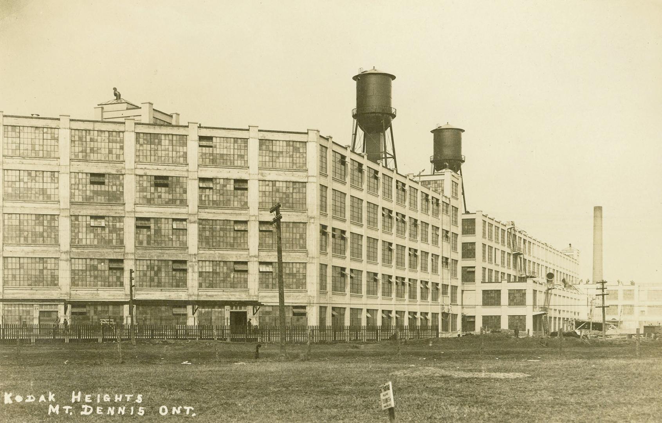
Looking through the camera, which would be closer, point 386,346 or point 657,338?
point 386,346

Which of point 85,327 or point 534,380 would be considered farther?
point 85,327

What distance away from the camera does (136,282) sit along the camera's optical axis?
2152 inches

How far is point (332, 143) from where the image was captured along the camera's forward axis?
6088 centimetres

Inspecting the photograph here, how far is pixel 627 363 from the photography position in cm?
2806

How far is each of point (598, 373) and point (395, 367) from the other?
6.97m

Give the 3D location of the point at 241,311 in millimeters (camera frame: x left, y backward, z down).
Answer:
(6928, -56000, 7764)

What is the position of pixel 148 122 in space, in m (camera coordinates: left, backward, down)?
(15.69, -62.06, -7.63)

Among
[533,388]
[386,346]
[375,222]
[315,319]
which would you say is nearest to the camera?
[533,388]

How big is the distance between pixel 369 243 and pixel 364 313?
6.67m

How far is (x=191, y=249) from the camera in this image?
182 feet

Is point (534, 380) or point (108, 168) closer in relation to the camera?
point (534, 380)

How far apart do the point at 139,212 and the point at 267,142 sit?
11355mm

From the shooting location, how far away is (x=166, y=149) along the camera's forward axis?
55.8 metres

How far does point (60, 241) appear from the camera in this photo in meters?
53.9

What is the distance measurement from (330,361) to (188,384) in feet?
37.4

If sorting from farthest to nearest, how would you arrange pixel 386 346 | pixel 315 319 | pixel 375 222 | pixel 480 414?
pixel 375 222
pixel 315 319
pixel 386 346
pixel 480 414

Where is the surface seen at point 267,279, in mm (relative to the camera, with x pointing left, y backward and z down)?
(5036, -56938, 5360)

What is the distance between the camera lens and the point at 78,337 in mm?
48031

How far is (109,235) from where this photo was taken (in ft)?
179

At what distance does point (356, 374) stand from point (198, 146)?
35.6 metres

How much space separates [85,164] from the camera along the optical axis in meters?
54.6

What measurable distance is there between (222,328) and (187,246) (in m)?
9.51
